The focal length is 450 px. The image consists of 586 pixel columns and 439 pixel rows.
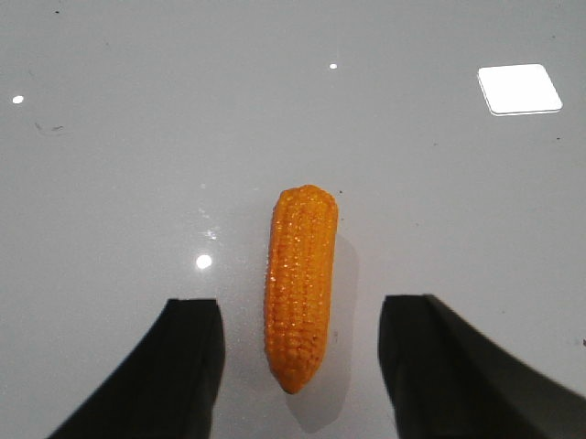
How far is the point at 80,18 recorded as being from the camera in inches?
21.81

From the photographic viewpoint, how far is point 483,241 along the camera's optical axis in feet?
1.063

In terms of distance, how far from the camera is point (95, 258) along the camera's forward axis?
0.344 m

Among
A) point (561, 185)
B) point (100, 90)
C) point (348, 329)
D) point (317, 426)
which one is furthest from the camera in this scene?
point (100, 90)

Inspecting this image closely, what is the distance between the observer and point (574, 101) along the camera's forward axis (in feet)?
1.309

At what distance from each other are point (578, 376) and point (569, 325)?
0.032 m

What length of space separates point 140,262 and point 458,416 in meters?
0.297

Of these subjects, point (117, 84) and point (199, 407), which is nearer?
point (199, 407)

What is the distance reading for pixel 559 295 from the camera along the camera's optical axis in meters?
0.296

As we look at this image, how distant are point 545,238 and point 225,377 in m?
0.240

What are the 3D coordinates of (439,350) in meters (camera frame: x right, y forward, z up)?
(0.030, 0.092, -0.029)

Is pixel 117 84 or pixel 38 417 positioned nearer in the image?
pixel 38 417

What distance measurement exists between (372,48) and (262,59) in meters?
0.115

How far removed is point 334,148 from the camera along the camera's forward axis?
39.1 centimetres

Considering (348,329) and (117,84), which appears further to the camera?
(117,84)

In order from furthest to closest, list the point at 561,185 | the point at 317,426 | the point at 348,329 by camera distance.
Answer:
the point at 561,185, the point at 348,329, the point at 317,426

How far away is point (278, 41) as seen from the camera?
0.492 metres

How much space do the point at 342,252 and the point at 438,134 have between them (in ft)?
0.473

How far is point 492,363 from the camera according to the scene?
0.081 m

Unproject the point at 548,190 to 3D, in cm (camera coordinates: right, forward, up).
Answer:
(19.7, 34.6, 1.4)

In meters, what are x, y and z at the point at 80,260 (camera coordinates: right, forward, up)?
(-0.159, 0.344, -0.039)

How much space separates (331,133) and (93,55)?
0.293 meters

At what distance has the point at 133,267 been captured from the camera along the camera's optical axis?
1.104 ft
